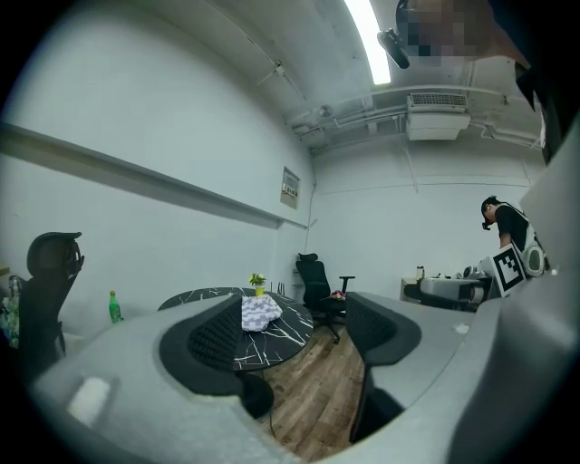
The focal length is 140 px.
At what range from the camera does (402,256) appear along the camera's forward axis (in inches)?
63.99

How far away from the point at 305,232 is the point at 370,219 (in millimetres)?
1079

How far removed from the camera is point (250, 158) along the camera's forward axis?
1330mm

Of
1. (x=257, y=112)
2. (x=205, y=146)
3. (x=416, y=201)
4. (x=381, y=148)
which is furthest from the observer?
(x=381, y=148)

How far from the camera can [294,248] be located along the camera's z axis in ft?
7.121

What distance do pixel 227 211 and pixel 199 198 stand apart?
29.8 cm

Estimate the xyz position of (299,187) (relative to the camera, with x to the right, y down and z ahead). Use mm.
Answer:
(114, -684, 2185)

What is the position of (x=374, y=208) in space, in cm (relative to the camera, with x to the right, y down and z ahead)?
(127.7, -31.2, 194.0)

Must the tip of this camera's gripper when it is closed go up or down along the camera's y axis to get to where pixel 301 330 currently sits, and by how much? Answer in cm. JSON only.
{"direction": "down", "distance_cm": 40.3}

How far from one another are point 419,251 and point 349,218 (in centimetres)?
115.9

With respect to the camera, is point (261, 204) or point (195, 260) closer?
point (195, 260)

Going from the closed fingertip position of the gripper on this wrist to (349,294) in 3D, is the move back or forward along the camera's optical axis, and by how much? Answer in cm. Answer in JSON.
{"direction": "back", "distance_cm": 2.5}

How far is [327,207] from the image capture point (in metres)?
2.351

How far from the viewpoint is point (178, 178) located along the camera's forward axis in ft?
2.546

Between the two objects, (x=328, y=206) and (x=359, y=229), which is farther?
(x=328, y=206)

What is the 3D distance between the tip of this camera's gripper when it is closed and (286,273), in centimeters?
200.9

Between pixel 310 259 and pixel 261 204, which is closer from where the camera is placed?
pixel 261 204

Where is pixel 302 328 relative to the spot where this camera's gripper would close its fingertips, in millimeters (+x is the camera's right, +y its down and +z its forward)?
(36, 404, 437)

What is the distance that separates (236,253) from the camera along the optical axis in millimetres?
1390

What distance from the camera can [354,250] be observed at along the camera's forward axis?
2.004 meters

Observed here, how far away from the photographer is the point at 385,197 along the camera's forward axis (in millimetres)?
1871

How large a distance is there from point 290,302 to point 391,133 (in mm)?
2905

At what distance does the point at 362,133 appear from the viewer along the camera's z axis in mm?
2077

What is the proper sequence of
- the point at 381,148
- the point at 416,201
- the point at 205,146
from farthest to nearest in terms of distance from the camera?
the point at 381,148
the point at 416,201
the point at 205,146

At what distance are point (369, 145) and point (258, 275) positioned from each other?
272.6cm

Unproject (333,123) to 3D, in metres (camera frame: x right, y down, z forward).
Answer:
(0.645, -1.682, 1.830)

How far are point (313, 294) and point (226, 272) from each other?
3.344 ft
